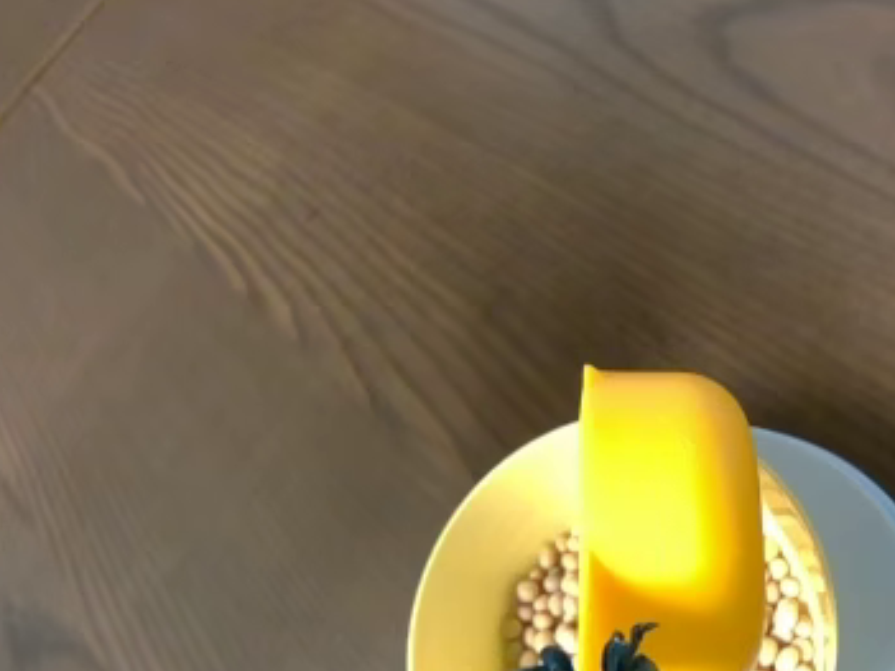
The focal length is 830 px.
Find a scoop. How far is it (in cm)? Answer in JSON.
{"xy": [671, 562], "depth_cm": 12.7}
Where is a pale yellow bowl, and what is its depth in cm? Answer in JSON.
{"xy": [518, 506], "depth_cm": 25.6}
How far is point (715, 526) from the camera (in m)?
0.130
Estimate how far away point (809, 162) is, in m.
0.344
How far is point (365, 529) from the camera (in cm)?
36.9
